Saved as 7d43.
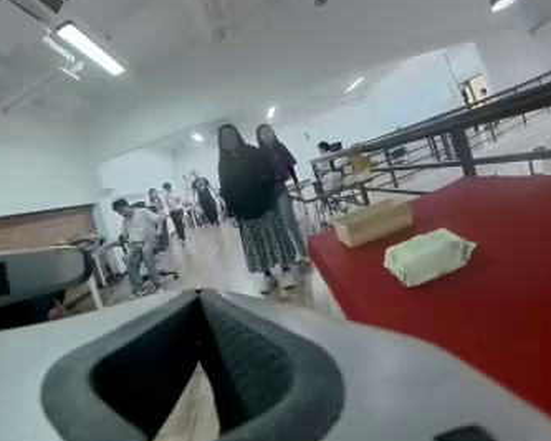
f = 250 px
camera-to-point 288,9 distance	3.36 m
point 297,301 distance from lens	2.12 m
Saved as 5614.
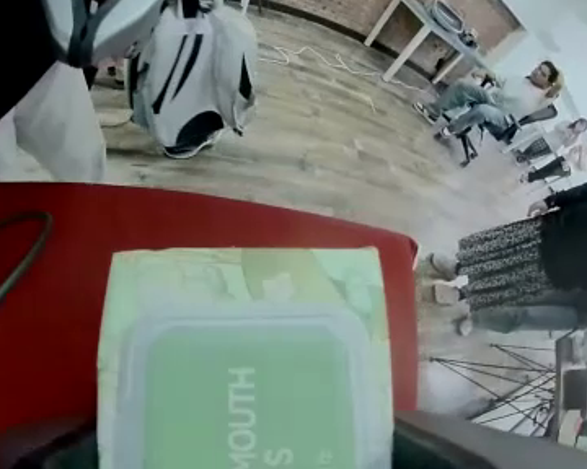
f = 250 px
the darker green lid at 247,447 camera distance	0.05 m
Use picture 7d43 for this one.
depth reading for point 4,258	0.09 m
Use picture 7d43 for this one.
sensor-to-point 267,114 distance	5.06 m
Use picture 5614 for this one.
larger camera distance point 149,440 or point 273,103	point 273,103
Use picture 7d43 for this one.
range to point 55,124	2.69 m
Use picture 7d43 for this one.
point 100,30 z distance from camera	1.96 m
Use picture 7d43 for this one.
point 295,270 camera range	2.72 m
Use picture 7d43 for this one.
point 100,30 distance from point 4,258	3.58 m
